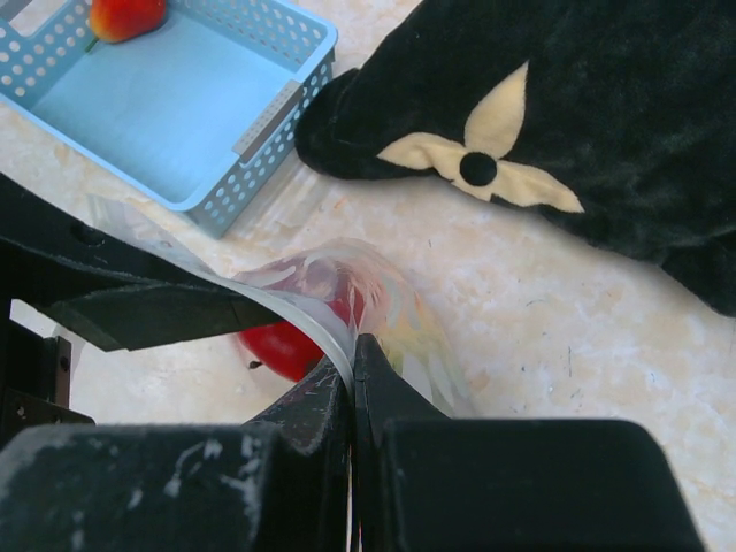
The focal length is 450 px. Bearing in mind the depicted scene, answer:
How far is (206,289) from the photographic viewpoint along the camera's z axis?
0.15m

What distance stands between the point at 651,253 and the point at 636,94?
0.421 ft

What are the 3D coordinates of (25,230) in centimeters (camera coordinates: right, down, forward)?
(-8.7, -1.2, 11.3)

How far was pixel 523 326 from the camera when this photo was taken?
0.38 meters

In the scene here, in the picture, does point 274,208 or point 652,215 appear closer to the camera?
point 652,215

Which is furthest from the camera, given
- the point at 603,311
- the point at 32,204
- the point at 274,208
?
the point at 274,208

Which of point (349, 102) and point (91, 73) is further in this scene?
point (91, 73)

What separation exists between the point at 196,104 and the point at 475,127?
29.5 cm

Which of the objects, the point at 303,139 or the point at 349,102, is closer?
the point at 349,102

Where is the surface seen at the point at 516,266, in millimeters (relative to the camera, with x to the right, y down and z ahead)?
(130, -12, 393)

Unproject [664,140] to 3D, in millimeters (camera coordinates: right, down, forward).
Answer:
(182, -85, 273)

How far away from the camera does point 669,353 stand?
365 millimetres

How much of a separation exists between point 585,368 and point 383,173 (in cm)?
23.1

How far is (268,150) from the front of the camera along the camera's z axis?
0.39 m

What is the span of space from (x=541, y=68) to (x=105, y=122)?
16.45 inches

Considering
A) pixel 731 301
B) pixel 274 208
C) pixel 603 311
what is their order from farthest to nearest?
pixel 274 208 > pixel 603 311 > pixel 731 301

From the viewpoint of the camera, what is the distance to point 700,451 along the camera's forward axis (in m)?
0.34

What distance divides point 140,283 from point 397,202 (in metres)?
0.31

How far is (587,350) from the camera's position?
1.210ft

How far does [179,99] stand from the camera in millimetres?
461

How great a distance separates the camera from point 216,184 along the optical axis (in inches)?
13.48

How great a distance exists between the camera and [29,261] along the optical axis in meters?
0.11

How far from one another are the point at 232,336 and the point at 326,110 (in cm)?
20.7
